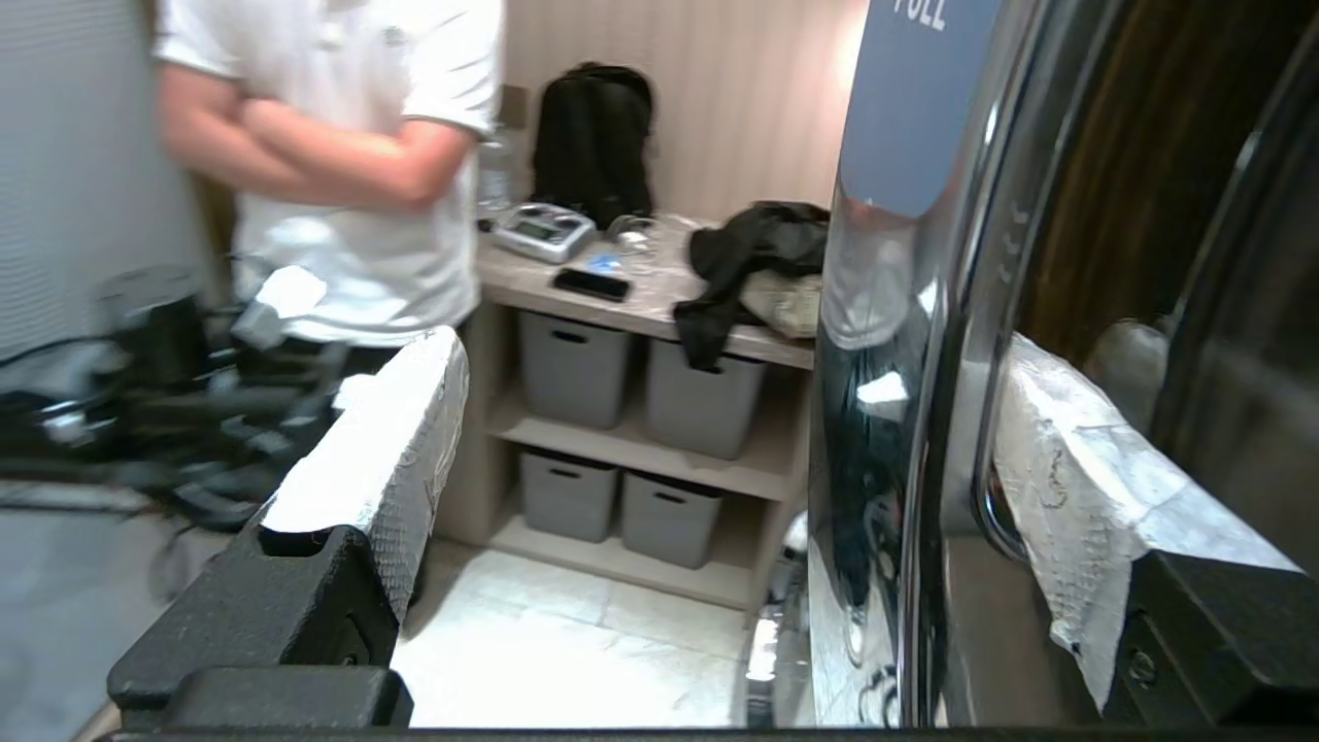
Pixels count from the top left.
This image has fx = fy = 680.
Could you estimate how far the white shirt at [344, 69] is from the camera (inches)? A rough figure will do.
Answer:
37 inches or so.
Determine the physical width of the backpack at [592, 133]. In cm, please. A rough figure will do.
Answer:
roughly 22 centimeters
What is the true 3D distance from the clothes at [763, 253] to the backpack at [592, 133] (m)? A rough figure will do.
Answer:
Straight line: 0.41 meters.
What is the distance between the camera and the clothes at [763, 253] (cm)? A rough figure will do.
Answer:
Depth: 121 centimeters.
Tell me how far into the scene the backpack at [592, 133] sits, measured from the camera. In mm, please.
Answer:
Roughly 1298 millimeters.
